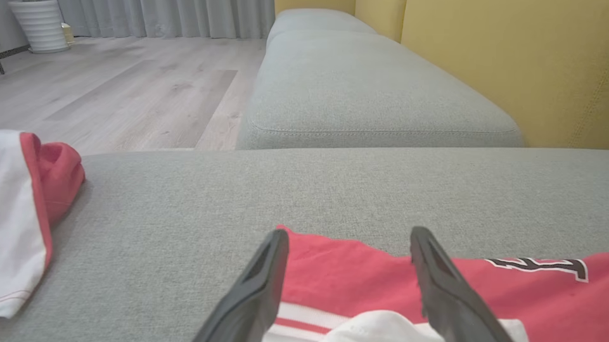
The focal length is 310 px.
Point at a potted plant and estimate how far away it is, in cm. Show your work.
Position in the image: (35, 11)
Endpoints: (18, 20), (57, 1)
Span in pixels = √((57 - 18)² + (20 - 1)²) = 43 px
Physical span ≈ 31.8 cm
Depth = focal length · physical span / span in pixels = 310 · 31.8 / 43 = 229.3 cm
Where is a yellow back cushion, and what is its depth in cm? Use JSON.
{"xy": [602, 50], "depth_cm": 49.6}
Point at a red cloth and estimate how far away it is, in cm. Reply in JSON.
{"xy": [13, 177], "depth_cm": 20.7}
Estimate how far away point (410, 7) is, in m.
1.287
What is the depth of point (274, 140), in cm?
52.1
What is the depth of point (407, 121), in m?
0.557
